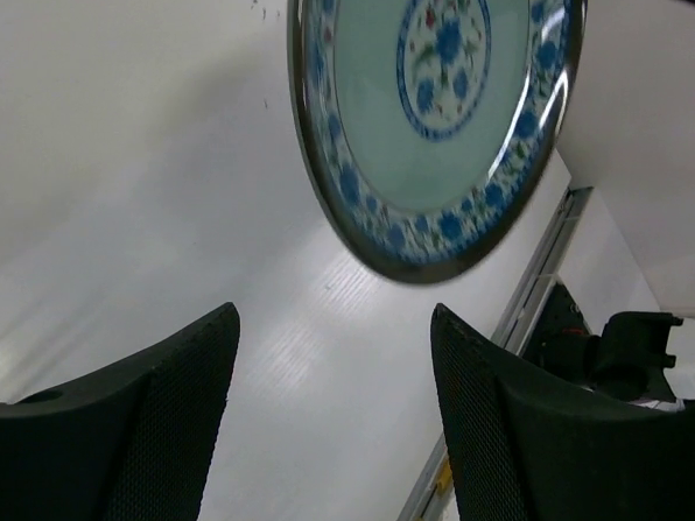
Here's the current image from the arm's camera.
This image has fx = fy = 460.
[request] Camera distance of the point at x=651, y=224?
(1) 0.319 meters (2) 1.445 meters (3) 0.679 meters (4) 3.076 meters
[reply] 3
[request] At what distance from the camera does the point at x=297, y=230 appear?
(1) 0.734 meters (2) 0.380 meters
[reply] 2
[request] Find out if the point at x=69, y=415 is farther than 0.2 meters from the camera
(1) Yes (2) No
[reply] 2
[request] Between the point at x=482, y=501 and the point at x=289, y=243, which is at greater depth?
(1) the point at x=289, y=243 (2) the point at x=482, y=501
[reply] 1
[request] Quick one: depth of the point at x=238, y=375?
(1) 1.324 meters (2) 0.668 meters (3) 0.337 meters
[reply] 3
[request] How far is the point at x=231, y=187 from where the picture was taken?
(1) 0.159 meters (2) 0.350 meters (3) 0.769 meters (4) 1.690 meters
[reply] 2
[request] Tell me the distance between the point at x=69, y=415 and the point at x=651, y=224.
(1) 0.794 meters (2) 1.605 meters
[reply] 1
